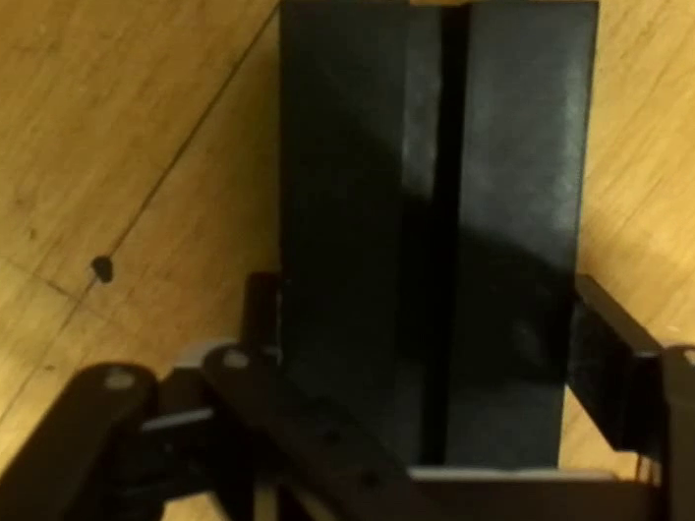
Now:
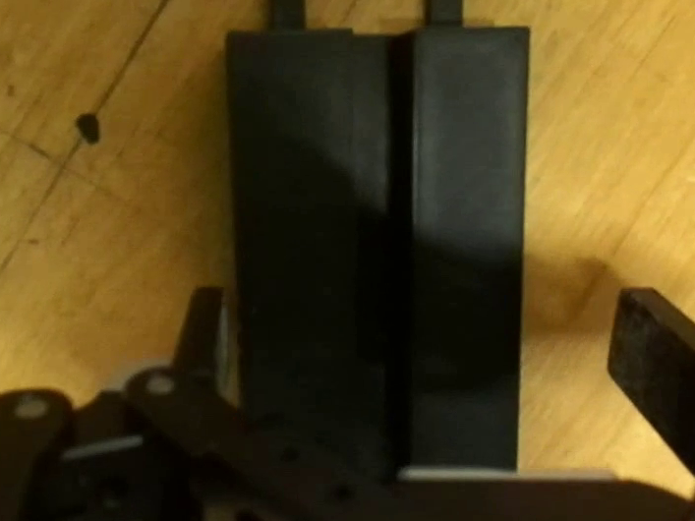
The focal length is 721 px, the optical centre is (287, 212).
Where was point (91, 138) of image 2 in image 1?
[105, 277]
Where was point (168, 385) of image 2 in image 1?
on the gripper
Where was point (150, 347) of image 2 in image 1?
hidden
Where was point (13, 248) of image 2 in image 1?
[30, 373]
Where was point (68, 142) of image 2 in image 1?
[83, 280]
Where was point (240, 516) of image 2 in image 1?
on the gripper
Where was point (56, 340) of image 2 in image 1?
hidden
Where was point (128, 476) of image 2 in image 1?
on the gripper
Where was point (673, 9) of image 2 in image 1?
[660, 172]
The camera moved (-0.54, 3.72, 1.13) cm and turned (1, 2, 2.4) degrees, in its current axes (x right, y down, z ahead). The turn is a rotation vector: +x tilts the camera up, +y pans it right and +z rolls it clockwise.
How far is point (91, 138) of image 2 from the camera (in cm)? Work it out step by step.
In image 1: (105, 277)
Lens distortion: small
Corrected for the turn = (105, 277) rotated by (-1, -2, -2.4) degrees = (81, 299)
Parallax in y = 299 − 138 = 161 px
Pixels from centre = 299 − 212 = 87 px
Depth = (focal length × move down − pixels from centre × move ahead) ÷ parallax = (721 × 3.72 − 87 × 1.13) ÷ 161 = (2682.12 − 98.31) ÷ 161 = 2583.81 ÷ 161 = 16.0 cm
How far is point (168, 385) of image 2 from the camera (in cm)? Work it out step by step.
In image 1: it moves with the camera, so can't triangulate
Depth by eye ≈ 11.3 cm
